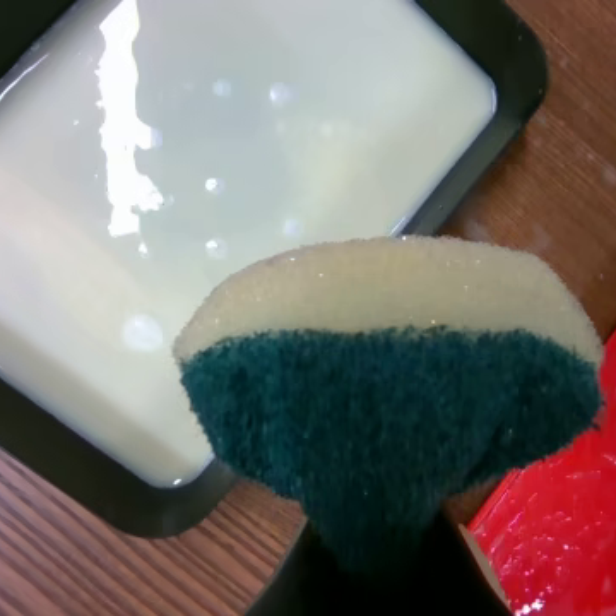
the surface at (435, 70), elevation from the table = 0.0 cm
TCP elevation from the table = 17.3 cm
